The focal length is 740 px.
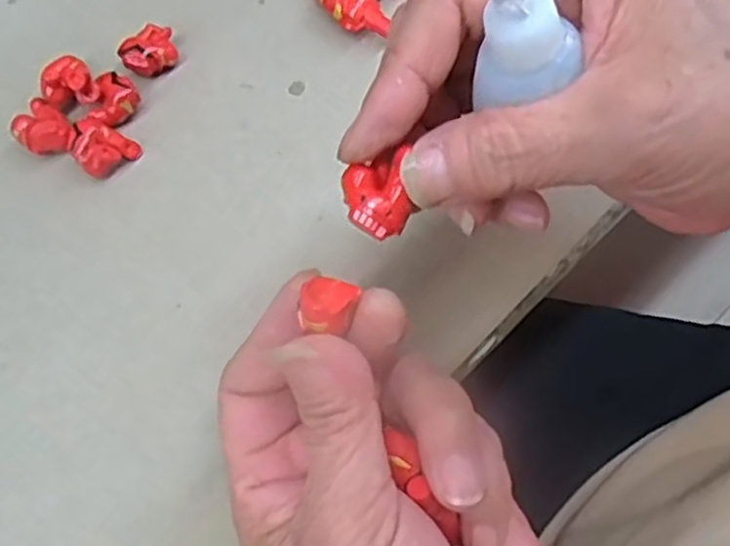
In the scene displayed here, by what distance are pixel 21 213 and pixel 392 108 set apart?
0.161 metres

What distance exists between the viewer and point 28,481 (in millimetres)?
239

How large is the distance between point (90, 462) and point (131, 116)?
127mm

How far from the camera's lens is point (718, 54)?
170mm

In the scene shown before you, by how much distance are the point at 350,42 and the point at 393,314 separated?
0.438 feet

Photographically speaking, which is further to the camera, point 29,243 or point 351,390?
point 29,243

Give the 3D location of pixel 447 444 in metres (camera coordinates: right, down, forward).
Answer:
(0.022, 0.045, 0.196)

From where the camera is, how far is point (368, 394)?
19.2cm

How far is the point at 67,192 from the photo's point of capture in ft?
0.890

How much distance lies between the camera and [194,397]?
9.80 inches

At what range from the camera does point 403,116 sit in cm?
17.8

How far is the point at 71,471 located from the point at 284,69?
16.3 centimetres

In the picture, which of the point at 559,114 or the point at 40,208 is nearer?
the point at 559,114

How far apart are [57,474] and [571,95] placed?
0.194 meters

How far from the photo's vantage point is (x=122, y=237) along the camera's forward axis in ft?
0.874

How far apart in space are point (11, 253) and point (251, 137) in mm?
95

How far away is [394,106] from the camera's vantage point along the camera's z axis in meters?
0.178

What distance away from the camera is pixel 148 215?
0.882 feet

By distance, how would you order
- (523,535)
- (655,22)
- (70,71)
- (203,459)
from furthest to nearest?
(70,71), (203,459), (523,535), (655,22)

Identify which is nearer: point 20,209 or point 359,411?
point 359,411

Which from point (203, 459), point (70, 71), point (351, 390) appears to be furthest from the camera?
point (70, 71)

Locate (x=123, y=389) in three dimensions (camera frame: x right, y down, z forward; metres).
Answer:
(-0.081, 0.039, 0.249)

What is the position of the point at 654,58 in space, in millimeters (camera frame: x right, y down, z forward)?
(66, -49, 168)
